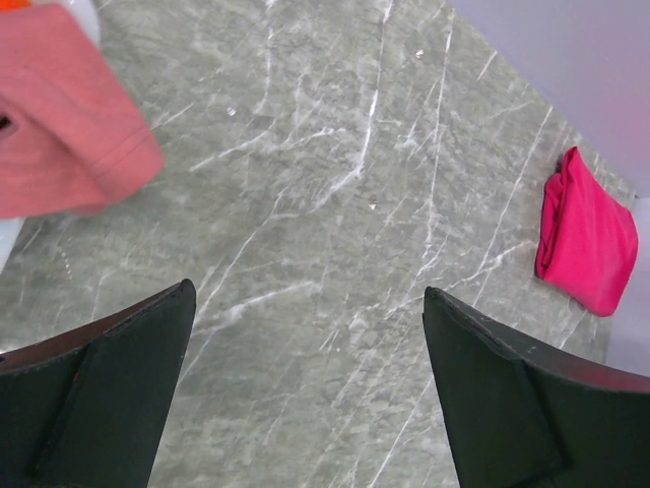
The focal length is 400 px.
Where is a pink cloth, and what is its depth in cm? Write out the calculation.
Pixel: (79, 149)
Edges: (81, 31), (81, 211)
Size in the image = 211 − 31 = 180 px
True size ≈ 8.9 cm
Distance from the camera = focal length × true size / size in the image = 400 × 8.9 / 180 = 19.8 cm
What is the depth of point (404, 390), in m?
0.47
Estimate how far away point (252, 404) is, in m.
0.37
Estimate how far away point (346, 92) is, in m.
0.42
